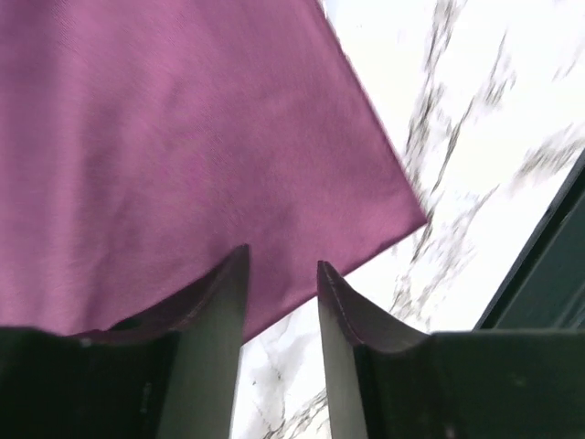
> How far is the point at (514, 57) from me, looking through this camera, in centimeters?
Roughly 16.9 cm
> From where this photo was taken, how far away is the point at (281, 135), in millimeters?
Roughly 156 mm
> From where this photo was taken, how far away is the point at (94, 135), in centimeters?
Roughly 14.1 cm
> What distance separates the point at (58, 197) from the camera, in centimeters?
Roughly 14.6 cm
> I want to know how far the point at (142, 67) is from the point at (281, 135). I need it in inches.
Roughly 2.4 in
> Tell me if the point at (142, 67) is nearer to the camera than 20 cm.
Yes
